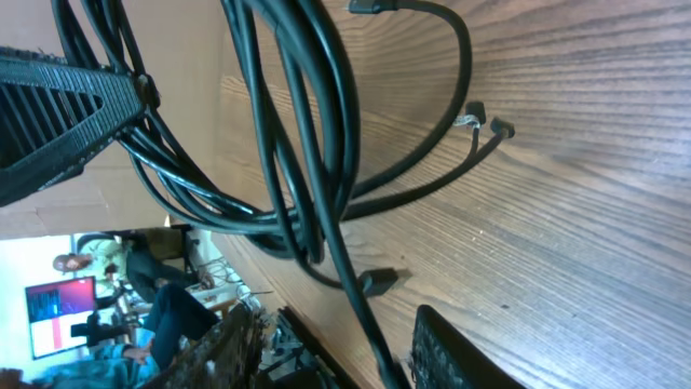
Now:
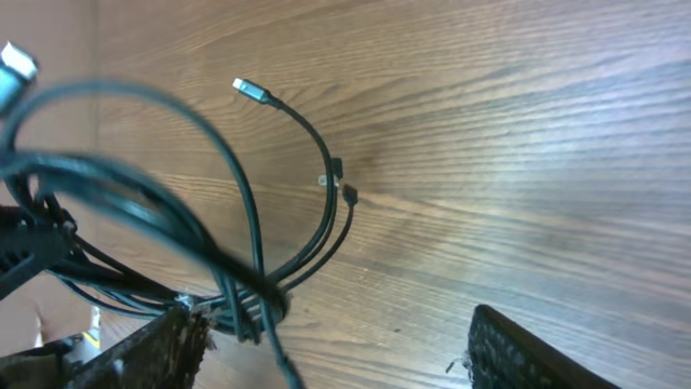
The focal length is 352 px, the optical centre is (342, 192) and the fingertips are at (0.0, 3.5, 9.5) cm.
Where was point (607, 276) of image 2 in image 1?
out of view
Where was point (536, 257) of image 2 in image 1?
out of view
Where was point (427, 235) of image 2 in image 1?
[573, 209]
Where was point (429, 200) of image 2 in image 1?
[590, 167]
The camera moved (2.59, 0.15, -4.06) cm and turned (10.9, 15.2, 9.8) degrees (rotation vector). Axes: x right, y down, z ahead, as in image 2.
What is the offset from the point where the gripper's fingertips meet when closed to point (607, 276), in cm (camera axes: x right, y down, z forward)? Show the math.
Same point in image 1: out of view, so can't triangulate
Estimated depth ≈ 26.2 cm
Right of the camera ≈ 20.0 cm
Down from the camera ≈ 6.3 cm
From the fingertips = (right, down, depth) - fingertips = (20.0, 6.3, 26.2) - (0.0, 3.5, 9.5) = (20.0, 2.8, 16.7) cm
Between the fingers? no
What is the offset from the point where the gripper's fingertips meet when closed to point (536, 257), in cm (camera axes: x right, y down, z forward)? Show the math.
Same point in image 1: out of view, so can't triangulate
Estimated depth ≈ 29.0 cm
Right of the camera = (x - centre x) * depth / focal length = (536 - 342) * 29.0 / 352 = 16.0 cm
Down from the camera = (y - centre y) * depth / focal length = (257 - 192) * 29.0 / 352 = 5.4 cm
From the fingertips = (right, down, depth) - fingertips = (16.0, 5.4, 29.0) - (0.0, 3.5, 9.5) = (16.0, 1.9, 19.5) cm
Between the fingers? no
